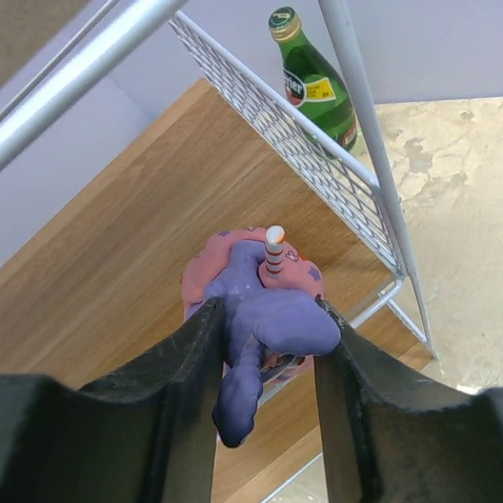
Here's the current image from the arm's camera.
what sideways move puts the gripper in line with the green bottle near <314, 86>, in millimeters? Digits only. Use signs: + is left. -43
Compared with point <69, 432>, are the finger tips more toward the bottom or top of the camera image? top
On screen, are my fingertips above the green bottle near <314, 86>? no
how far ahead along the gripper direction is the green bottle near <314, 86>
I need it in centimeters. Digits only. 31.8
